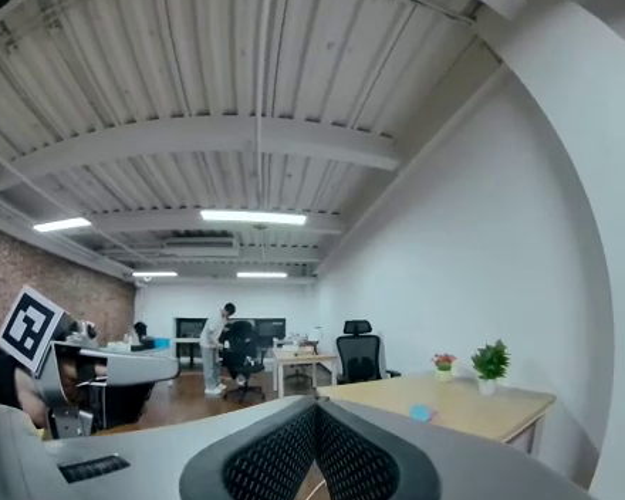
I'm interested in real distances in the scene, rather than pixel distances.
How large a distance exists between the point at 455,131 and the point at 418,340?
2.17 m

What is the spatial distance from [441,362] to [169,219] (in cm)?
487.9

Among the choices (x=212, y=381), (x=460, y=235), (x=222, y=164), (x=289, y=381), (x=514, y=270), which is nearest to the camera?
(x=514, y=270)

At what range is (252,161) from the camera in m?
2.98

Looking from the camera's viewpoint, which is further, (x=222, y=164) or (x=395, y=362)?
(x=222, y=164)

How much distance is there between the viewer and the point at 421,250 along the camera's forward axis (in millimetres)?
2249

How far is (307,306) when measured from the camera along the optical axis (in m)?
7.12

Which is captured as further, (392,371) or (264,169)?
(264,169)

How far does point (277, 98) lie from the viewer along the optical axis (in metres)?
2.10

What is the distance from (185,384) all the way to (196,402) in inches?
56.12

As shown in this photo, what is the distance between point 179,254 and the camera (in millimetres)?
5157

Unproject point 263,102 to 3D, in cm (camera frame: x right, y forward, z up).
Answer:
(-50.9, 213.1, 158.0)

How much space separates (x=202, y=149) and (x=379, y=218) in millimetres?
2533

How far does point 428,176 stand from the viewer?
85.54 inches

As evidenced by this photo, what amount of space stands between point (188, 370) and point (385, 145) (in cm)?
749.4

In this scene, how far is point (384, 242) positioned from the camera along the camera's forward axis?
3077 millimetres

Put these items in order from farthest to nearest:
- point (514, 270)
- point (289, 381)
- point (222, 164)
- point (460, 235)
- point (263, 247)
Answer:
point (263, 247)
point (289, 381)
point (222, 164)
point (460, 235)
point (514, 270)

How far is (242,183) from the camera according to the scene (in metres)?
3.48

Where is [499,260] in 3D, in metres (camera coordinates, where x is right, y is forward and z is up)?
(1.377, 1.305, -0.018)

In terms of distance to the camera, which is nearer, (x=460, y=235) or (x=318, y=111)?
(x=460, y=235)

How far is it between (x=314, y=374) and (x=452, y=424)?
4.42 meters

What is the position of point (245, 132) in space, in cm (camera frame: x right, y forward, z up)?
(-69.8, 216.6, 125.5)

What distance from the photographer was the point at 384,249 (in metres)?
3.06
